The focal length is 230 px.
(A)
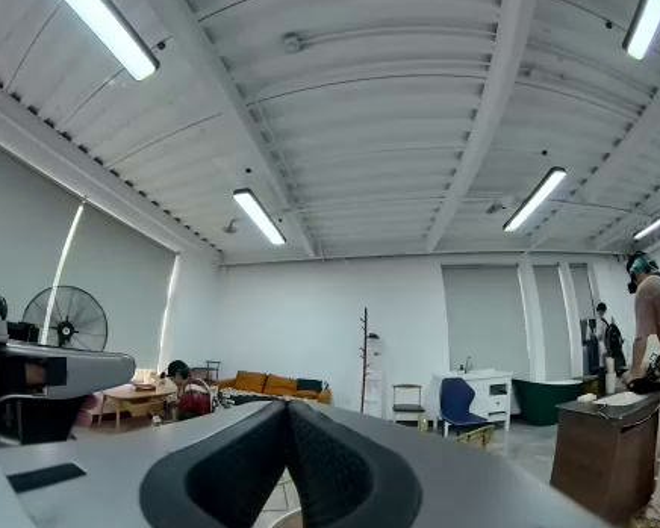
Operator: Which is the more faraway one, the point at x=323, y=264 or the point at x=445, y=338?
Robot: point at x=323, y=264
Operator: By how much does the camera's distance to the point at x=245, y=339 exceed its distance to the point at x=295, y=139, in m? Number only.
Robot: 1.77
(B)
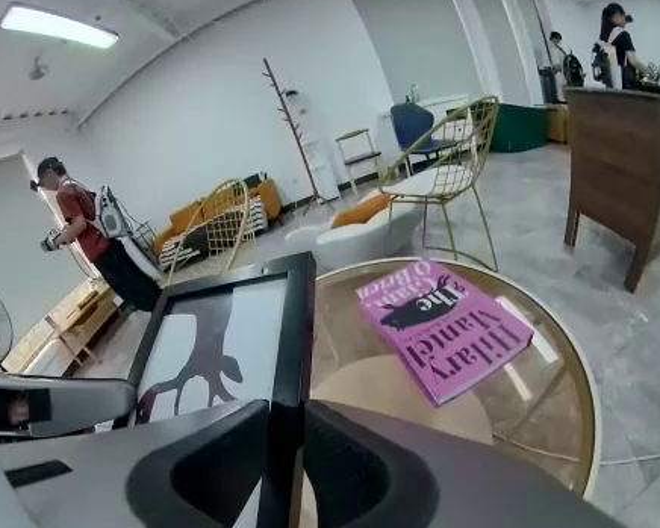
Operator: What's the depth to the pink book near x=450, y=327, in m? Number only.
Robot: 0.30
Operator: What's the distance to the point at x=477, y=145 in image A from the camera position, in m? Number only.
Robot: 1.80
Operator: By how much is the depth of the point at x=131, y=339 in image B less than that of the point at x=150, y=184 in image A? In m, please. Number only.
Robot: 0.76
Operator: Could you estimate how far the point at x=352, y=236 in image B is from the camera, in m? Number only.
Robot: 1.07
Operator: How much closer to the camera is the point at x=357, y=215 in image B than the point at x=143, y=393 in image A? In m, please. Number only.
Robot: 0.52
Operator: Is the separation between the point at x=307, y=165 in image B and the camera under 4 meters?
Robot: Yes.
